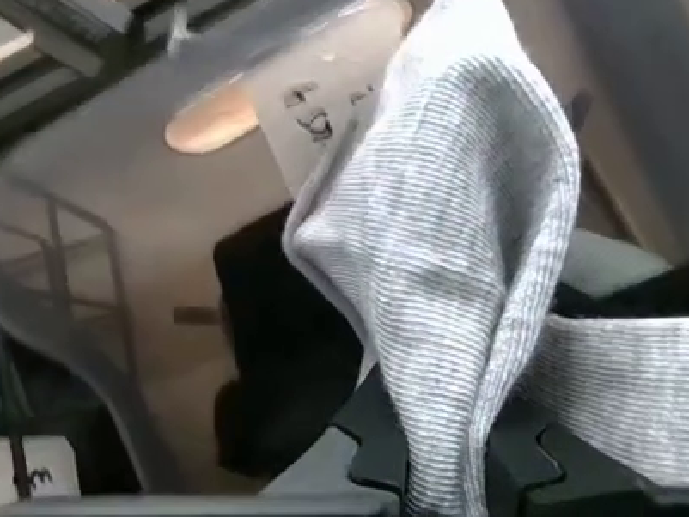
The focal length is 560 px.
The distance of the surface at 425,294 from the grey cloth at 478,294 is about 7mm.
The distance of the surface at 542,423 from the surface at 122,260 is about 151mm.
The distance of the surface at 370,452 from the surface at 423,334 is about 17mm.
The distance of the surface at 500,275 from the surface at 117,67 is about 157mm.
